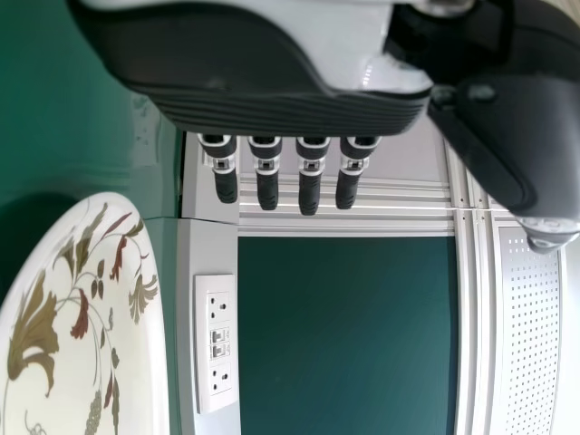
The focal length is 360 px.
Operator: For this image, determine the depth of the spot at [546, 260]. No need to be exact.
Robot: 54 cm
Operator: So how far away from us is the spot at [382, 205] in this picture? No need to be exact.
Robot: 50 cm
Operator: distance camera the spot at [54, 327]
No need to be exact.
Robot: 11 cm
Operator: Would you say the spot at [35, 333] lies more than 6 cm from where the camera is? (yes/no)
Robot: yes
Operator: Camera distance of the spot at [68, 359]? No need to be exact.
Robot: 11 cm
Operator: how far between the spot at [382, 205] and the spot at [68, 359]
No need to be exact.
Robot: 45 cm
